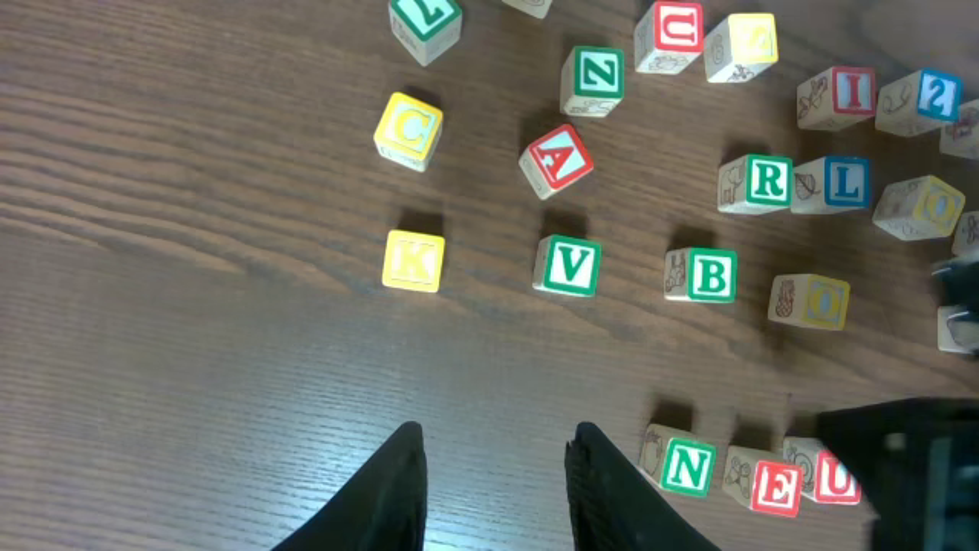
Which direction, left or right as seen in the image, should the yellow block at pixel (753, 25) be nudged to get it closer to the red-lettered cube at pixel (556, 159)? left
Seen from the wrist camera, should the robot steer its gripper left or right to retreat from the yellow block at pixel (753, 25)? left
If the gripper's shell got scuffed by the yellow cube at pixel (416, 250), which side, left or right in the camera's view, would the scuff least likely be on? right
The arm must reach the small wooden cube at pixel (592, 74), starting from the yellow cube at pixel (416, 250); which direction across the image is that, left or right? right
